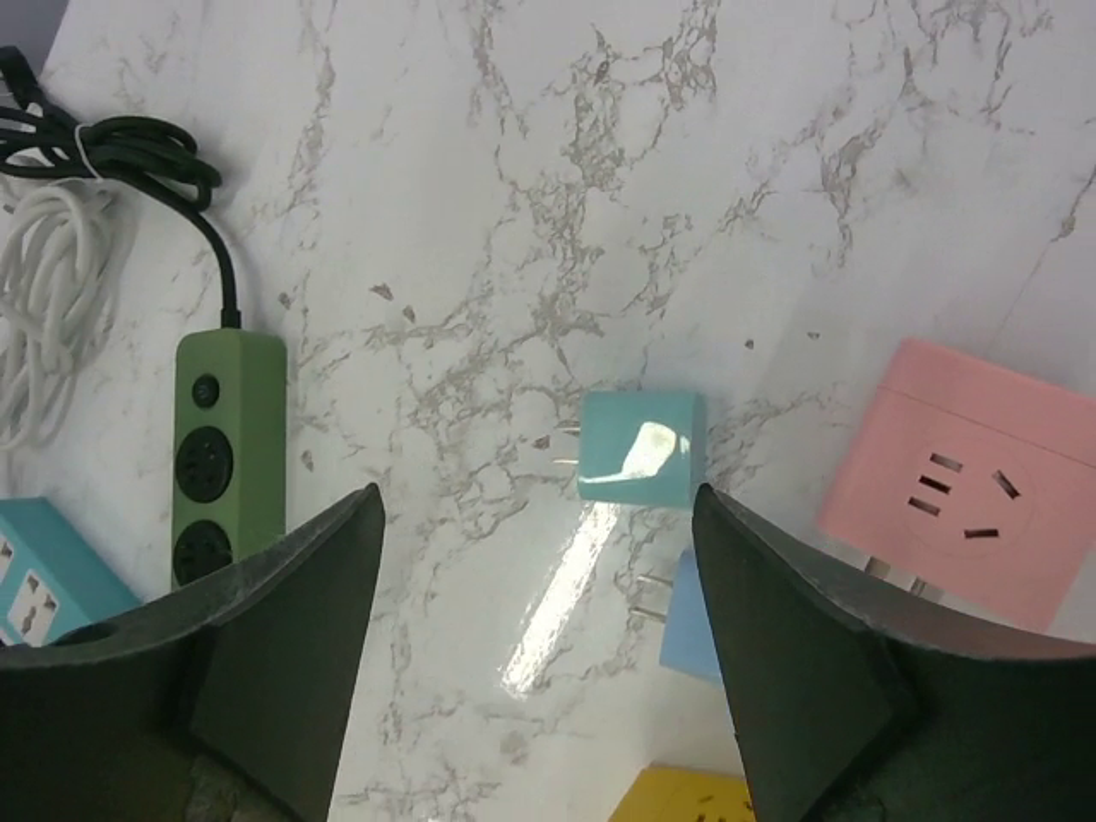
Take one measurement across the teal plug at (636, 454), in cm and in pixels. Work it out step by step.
Physical size ≈ 4.0 cm
Edge pixels: (635, 504), (638, 391)
Apparent size = √((638 - 635)² + (504 - 391)²) = 113 px
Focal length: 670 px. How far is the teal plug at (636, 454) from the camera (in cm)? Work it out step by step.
Depth = focal length · physical size / apparent size = 670 · 4.0 / 113 = 23.7 cm
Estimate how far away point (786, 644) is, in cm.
9.2
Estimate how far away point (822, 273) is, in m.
0.245
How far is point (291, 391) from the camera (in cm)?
34.1
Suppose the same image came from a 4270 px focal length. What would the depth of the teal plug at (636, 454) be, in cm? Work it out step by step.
Depth = focal length · physical size / apparent size = 4270 · 4.0 / 113 = 151.2 cm
